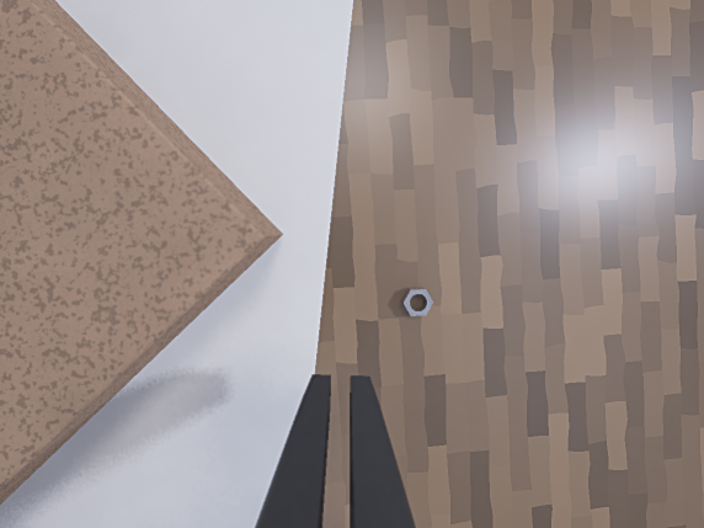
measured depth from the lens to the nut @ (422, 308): 185 mm
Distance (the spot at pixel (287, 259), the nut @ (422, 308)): 70 mm
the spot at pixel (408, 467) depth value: 197 mm
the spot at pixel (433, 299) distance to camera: 190 mm
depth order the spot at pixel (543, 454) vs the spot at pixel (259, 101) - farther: the spot at pixel (543, 454)
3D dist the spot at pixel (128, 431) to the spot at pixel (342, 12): 222 mm
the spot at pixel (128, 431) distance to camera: 179 mm
